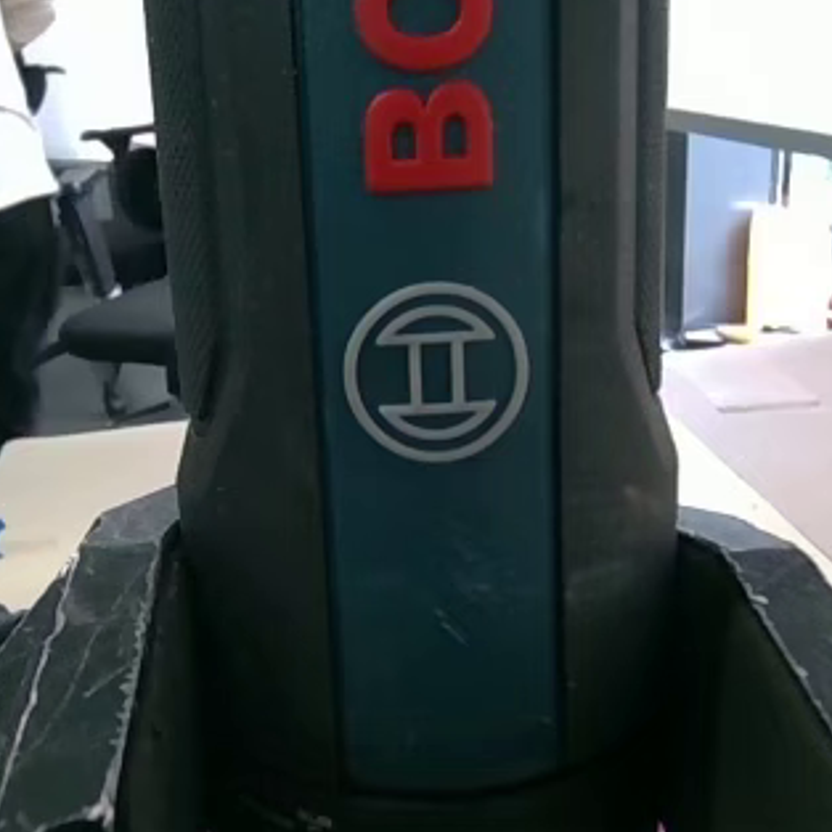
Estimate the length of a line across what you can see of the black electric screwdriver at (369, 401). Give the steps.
Actual size: about 3.2 cm
Opposite edges: (185, 403), (654, 398)
Size in the image = sqrt((654 - 185)^2 + (403 - 398)^2) = 469 px
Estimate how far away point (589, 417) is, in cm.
6.8
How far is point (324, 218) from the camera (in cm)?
6.4
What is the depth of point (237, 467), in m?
0.07
